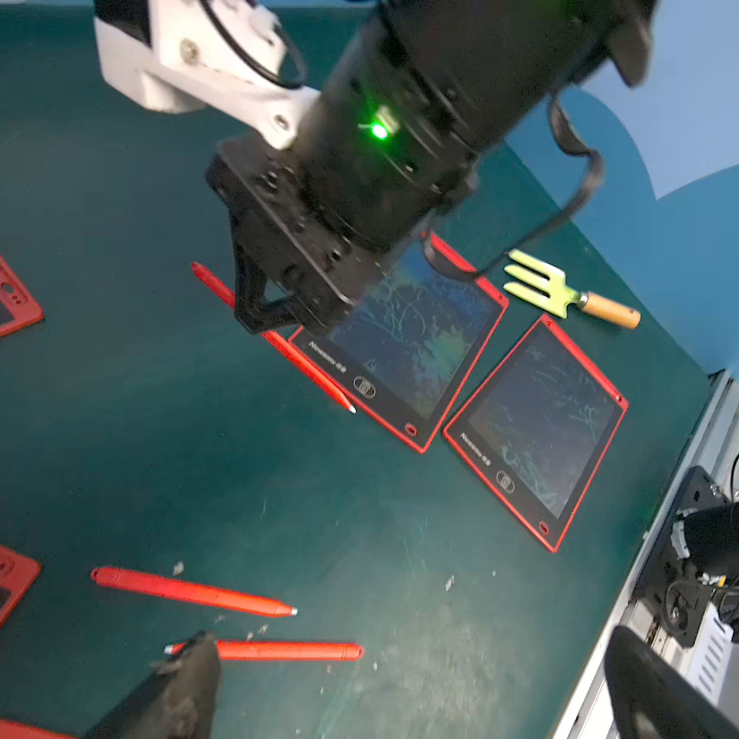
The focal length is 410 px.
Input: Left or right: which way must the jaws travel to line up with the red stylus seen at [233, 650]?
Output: Left
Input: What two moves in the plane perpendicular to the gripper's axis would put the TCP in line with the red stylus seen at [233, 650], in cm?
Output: 10.5 cm to the left; 14.3 cm down
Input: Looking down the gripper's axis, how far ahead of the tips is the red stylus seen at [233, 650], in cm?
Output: 9.4 cm
